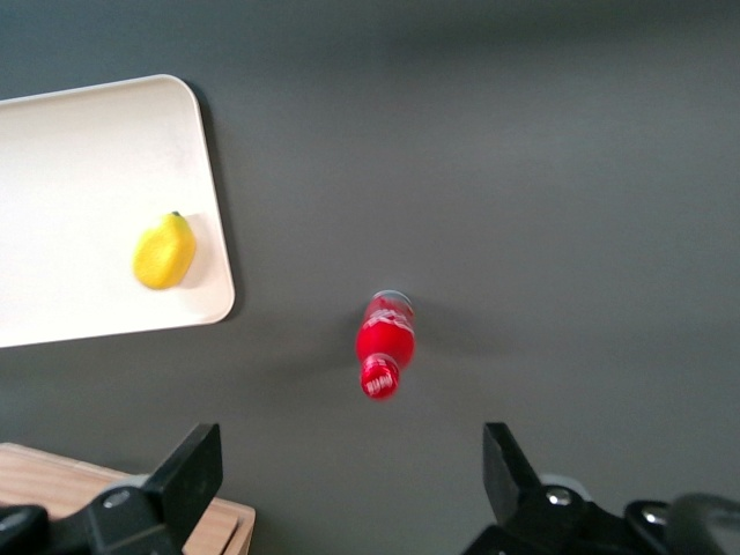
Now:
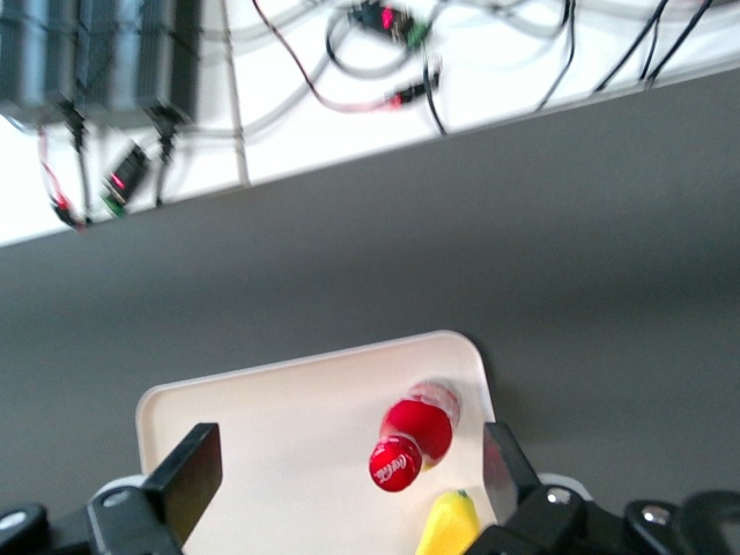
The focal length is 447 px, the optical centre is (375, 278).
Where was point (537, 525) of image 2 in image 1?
on the gripper
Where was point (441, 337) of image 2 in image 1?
[163, 79]
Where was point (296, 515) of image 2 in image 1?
[43, 242]
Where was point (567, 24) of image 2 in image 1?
out of view
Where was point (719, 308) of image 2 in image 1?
[394, 69]
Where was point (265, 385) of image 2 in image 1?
[1, 123]
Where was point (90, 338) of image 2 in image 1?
out of view
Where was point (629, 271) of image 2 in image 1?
[328, 29]
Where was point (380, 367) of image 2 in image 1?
[112, 108]
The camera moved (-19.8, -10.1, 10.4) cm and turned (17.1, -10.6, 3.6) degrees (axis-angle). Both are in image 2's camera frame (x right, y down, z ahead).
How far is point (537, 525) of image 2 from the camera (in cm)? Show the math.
Match in image 1: it moves with the camera, so can't triangulate
Estimated depth ~ 8.5 cm
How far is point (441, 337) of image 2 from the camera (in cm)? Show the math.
Match in image 1: (163, 79)
Lens distortion: small
Corrected for the turn = (163, 79) rotated by (-17.1, 10.6, -3.6) degrees = (263, 241)
Parallax in x = 263 - 441 = -178 px
Pixels from centre = 263 - 375 = -112 px
Depth = (focal length * move right - pixels from centre * move ahead) / parallax = (447 * (-19.8) - (-112) * 10.4) / (-178) = (-8850.6 - (-1164.8)) / (-178) = -7685.8 / (-178) = 43.2 cm
